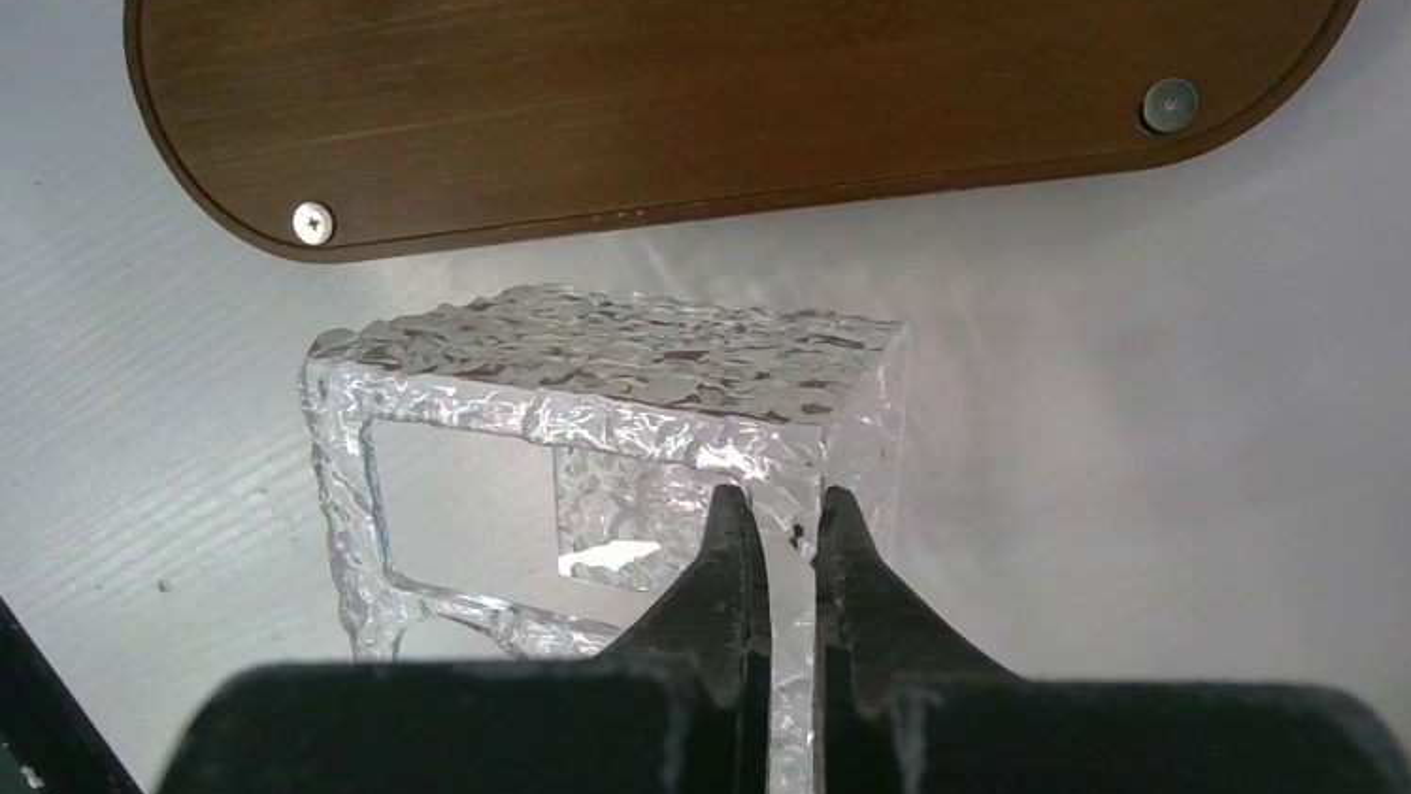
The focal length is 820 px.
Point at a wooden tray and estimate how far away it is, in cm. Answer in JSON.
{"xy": [485, 100], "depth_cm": 20.9}
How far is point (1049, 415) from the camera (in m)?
0.233
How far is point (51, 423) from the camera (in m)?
0.289
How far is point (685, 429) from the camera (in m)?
0.133
